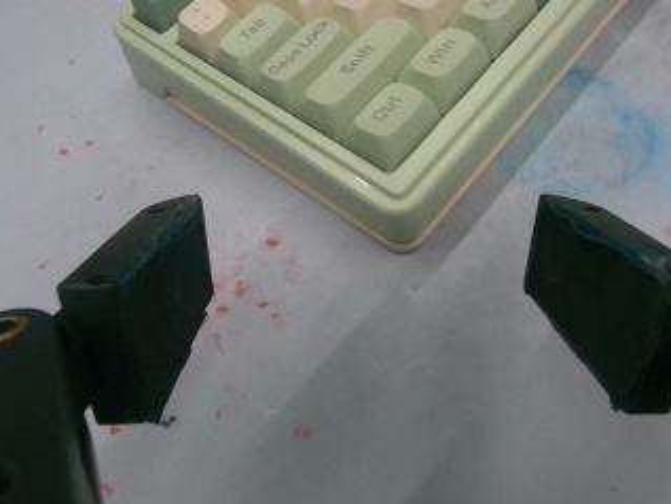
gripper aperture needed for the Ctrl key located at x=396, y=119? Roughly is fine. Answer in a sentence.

In reality, the Ctrl key located at x=396, y=119 is 2 cm wide.

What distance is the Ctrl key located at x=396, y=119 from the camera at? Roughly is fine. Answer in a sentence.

From the lens, the Ctrl key located at x=396, y=119 is about 12 cm away.

